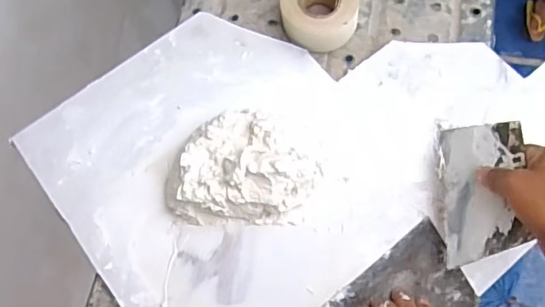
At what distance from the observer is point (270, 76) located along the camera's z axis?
2.319 feet

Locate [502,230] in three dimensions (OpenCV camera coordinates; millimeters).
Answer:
(227, 75, 518)

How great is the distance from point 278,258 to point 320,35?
0.949 ft

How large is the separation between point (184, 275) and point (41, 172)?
233 mm

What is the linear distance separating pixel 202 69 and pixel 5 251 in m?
1.096

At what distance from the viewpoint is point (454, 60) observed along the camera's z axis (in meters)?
0.689

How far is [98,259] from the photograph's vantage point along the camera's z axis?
63.4 centimetres

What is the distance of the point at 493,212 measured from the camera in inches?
20.73

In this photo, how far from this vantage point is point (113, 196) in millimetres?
663

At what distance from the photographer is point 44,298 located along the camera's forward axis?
1696mm

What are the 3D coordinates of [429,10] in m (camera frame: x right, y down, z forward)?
(0.224, -0.205, 0.743)

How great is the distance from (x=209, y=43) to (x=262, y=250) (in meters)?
0.294

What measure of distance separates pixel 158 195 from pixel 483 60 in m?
0.451

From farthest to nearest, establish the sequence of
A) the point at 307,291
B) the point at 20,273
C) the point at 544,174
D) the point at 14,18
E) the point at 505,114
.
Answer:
the point at 20,273, the point at 14,18, the point at 505,114, the point at 307,291, the point at 544,174

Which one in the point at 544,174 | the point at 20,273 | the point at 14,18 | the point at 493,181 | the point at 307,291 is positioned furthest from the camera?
the point at 20,273

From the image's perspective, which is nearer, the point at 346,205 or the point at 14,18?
the point at 346,205

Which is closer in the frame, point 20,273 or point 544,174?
point 544,174

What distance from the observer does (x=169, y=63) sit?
0.724m

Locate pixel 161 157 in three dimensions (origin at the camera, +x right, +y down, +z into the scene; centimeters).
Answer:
(-13.7, 0.5, 67.4)

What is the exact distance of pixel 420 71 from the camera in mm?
690

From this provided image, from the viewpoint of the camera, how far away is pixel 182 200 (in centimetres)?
60.2

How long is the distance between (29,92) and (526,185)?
1.362 m

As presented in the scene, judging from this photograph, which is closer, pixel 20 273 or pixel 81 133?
pixel 81 133
